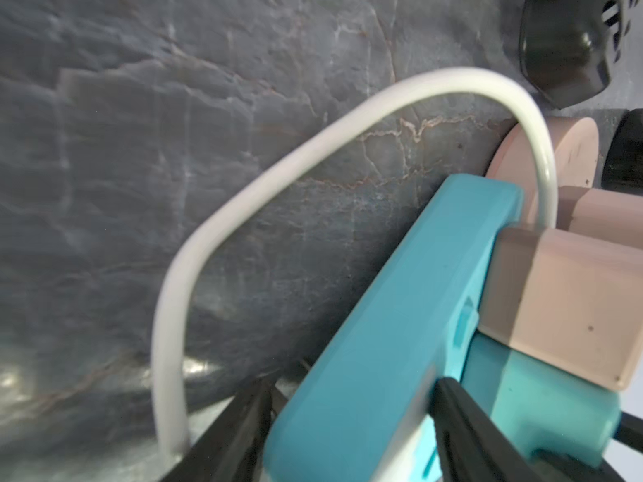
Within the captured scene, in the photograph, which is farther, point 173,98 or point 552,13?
point 552,13

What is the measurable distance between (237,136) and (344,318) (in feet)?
0.258

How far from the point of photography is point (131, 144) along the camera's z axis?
2.55 inches

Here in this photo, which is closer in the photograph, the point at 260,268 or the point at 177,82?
the point at 177,82

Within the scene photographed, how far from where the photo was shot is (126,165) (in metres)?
0.066

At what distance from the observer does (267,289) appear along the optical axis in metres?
0.094

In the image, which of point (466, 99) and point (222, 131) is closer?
point (222, 131)

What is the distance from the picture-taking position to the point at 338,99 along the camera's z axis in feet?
0.287

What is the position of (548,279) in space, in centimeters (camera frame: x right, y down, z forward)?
(7.7, 1.2, 8.8)

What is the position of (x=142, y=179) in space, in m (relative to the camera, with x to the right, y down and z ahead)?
(-0.041, -0.013, 0.068)

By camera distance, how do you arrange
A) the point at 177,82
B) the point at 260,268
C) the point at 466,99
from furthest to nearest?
the point at 466,99 > the point at 260,268 > the point at 177,82

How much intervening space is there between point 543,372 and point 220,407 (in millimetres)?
112

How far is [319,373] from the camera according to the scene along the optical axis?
0.078m

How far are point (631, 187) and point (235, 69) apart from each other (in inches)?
16.30

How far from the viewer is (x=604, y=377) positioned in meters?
0.081

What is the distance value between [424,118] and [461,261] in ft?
0.188

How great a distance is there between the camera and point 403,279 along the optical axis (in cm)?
9.0

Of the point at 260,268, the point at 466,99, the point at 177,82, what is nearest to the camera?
the point at 177,82

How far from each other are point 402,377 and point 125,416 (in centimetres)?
7.7

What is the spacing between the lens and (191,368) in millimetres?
89

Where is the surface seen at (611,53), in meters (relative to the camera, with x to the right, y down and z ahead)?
(0.130, -0.079, 0.112)

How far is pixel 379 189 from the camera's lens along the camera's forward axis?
4.27 inches

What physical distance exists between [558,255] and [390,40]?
0.288 ft
